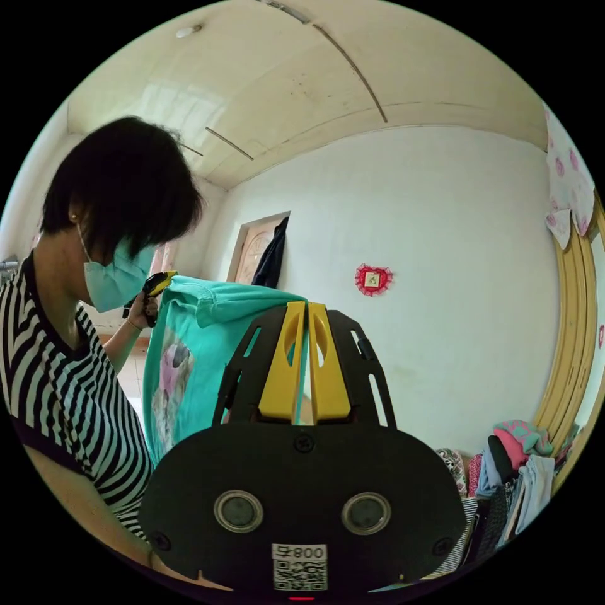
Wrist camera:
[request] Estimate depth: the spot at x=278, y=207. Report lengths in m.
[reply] roughly 2.274 meters
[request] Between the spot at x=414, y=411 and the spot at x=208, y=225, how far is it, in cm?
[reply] roughly 465.3 centimeters
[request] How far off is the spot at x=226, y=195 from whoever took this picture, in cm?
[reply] roughly 347.1 centimeters
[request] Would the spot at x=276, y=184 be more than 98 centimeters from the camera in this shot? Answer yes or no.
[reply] yes
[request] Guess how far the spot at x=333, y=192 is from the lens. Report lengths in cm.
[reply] roughly 175.3 centimeters
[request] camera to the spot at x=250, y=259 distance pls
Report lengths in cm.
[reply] roughly 265.4 centimeters
